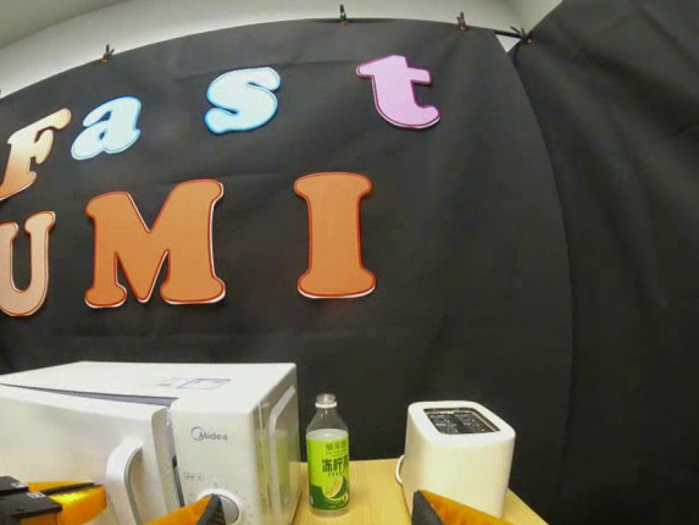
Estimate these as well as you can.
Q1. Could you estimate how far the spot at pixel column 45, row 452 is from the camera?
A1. roughly 26.6cm

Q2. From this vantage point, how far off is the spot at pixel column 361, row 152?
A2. roughly 83.6cm

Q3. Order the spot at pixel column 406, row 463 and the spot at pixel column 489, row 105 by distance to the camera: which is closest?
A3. the spot at pixel column 406, row 463

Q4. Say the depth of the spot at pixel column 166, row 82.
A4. roughly 87.3cm

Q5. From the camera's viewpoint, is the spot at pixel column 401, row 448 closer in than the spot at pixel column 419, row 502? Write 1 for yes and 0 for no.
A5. 0

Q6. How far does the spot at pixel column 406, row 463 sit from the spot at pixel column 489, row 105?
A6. roughly 94.8cm

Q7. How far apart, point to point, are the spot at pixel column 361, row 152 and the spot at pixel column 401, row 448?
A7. roughly 72.4cm

